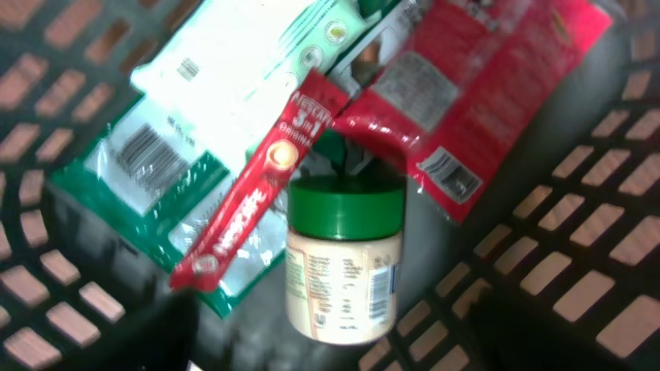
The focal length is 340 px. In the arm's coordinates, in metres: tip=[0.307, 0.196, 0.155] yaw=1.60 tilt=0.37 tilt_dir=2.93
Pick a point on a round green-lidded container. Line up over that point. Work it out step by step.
Round green-lidded container: at (347, 209)
Spot straight below the gripper: (317, 239)
Offset right in the image ≈ 0.014 m
Offset up in the image ≈ 0.015 m
Image right, in the arm's axes = (cos(yaw), sin(yaw)) = (cos(1.60), sin(1.60)) = (-0.029, 1.000)
Image up, in the arm's axes = (-sin(yaw), cos(yaw)) = (-1.000, -0.029)
Move = offset right * image right + offset up * image up = 0.014 * (-0.029, 1.000) + 0.015 * (-1.000, -0.029) = (-0.015, 0.014) m
Target = tip + move = (0.307, 0.196) + (-0.015, 0.014) = (0.292, 0.210) m
Distance to move = sqrt((-0.015)^2 + 0.014^2) = 0.021 m
Lined up to begin with (within 0.02 m)? 0.021 >= 0.02, so no
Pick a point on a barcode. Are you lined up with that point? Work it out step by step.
Barcode: at (452, 176)
Spot straight below the gripper: (317, 239)
Offset right in the image ≈ 0.087 m
Offset up in the image ≈ 0.027 m
Image right, in the arm's axes = (cos(yaw), sin(yaw)) = (cos(1.60), sin(1.60)) = (-0.029, 1.000)
Image up, in the arm's axes = (-sin(yaw), cos(yaw)) = (-1.000, -0.029)
Move = offset right * image right + offset up * image up = 0.087 * (-0.029, 1.000) + 0.027 * (-1.000, -0.029) = (-0.030, 0.086) m
Target = tip + move = (0.307, 0.196) + (-0.030, 0.086) = (0.277, 0.282) m
Distance to move = sqrt((-0.030)^2 + 0.086^2) = 0.091 m
Lined up (within 0.02 m)? 0.091 >= 0.02, so no
